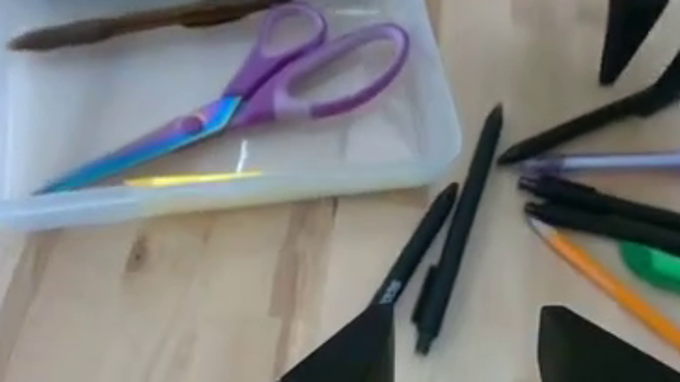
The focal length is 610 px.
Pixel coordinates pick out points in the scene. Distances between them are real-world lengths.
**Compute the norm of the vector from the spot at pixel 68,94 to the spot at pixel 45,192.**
Around 2.3in.

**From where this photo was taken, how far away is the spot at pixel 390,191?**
Around 11.6in.

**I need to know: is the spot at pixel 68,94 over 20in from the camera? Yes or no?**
No.

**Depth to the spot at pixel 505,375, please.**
Around 9.9in.

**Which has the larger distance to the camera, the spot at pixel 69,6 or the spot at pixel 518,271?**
The spot at pixel 69,6.

